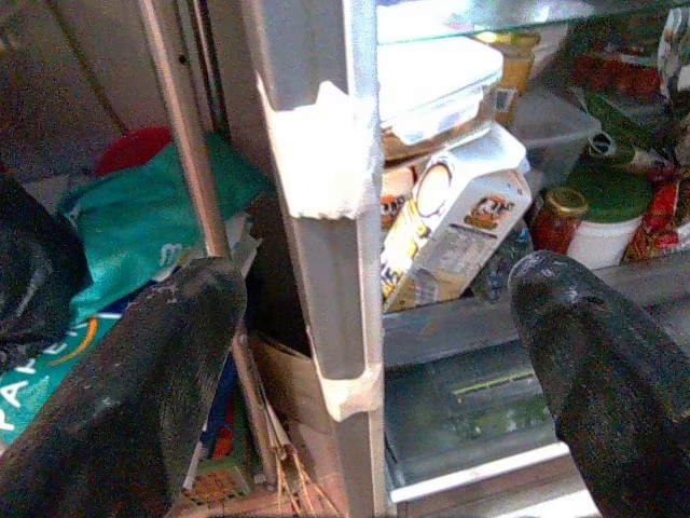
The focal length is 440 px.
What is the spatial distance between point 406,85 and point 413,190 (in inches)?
4.29

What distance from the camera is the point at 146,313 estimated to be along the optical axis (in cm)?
7.0

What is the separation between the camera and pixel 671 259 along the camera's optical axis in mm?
443

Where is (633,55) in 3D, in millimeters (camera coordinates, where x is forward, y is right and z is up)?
(440, 286, 203)

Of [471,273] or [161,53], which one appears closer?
[161,53]

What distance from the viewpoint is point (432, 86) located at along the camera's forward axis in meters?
0.310

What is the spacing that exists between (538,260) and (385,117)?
0.237 meters

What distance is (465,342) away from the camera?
473mm

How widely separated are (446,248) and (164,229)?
0.285 metres

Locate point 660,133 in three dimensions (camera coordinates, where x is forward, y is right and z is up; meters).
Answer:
(0.431, 0.307, 0.122)

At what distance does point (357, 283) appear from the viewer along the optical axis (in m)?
0.181

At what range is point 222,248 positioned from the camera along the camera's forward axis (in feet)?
1.189

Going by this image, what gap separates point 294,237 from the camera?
15.9 cm

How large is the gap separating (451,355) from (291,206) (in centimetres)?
38.5

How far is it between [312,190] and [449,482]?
1.197 feet

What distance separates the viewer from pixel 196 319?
76mm

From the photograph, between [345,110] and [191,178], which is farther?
[191,178]

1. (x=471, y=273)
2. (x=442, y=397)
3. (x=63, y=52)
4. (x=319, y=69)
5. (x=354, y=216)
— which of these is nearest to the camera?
(x=319, y=69)

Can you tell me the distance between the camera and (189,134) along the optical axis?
0.287m

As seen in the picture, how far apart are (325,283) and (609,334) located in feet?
0.392

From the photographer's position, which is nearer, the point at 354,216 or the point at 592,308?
the point at 592,308

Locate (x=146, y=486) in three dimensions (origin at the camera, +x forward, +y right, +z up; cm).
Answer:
(6.2, -2.9, -3.3)

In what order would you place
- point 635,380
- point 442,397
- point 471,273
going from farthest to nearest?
point 442,397, point 471,273, point 635,380
